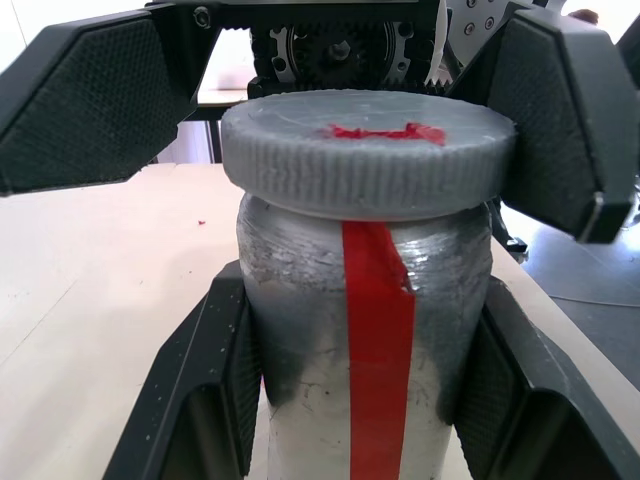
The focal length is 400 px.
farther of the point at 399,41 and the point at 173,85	The point at 399,41
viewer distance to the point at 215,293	7 cm
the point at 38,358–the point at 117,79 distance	26 cm
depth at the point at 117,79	7 cm
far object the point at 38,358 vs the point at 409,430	The point at 38,358
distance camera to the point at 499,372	6 cm
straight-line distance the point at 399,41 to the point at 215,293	9 cm
